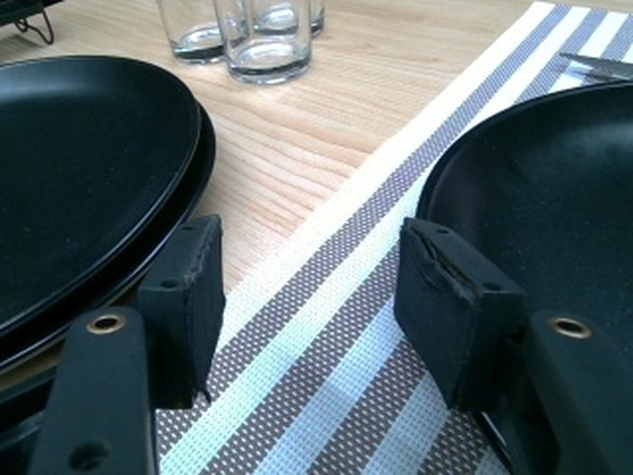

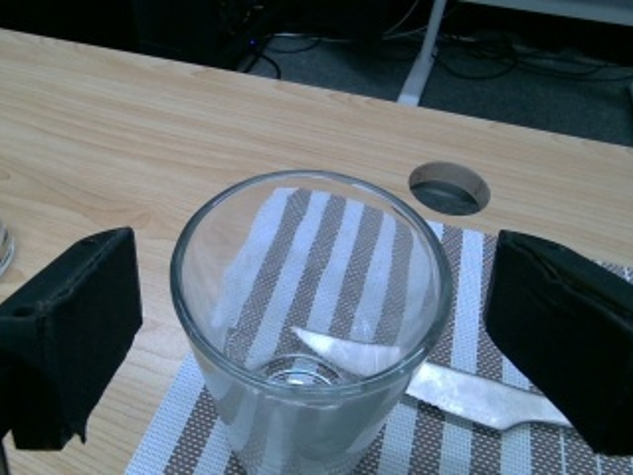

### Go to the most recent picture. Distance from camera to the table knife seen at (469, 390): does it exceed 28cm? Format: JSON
{"estimate": false}

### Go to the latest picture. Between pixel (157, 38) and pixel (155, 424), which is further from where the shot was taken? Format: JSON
{"estimate": "pixel (157, 38)"}

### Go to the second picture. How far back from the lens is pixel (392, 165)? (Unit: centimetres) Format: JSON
{"estimate_cm": 29.3}

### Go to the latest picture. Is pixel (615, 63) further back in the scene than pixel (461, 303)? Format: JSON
{"estimate": true}

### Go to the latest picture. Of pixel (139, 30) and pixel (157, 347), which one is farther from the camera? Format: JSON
{"estimate": "pixel (139, 30)"}

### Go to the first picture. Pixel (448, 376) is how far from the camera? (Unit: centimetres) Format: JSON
{"estimate_cm": 8.3}

